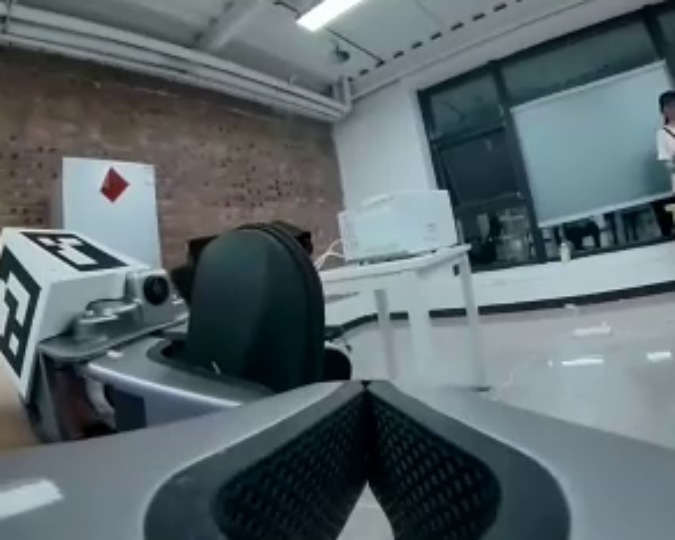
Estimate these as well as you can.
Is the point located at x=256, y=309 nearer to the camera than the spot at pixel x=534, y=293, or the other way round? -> The point located at x=256, y=309
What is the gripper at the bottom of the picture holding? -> Nothing that can be seen
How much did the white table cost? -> Can't tell from the photo
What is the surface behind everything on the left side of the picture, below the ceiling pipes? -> It is a brick wall.
